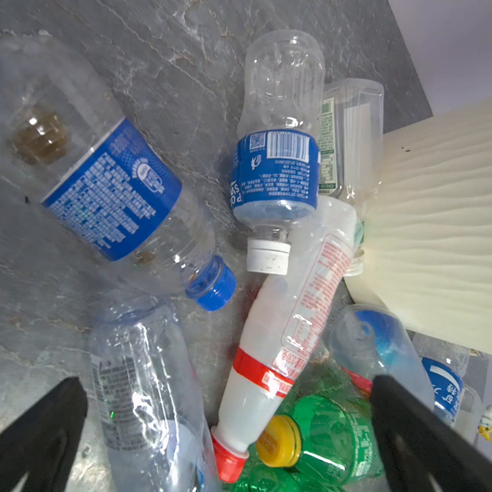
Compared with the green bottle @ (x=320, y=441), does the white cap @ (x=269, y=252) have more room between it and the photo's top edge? no
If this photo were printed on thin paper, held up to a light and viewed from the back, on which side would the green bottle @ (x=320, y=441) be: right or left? left
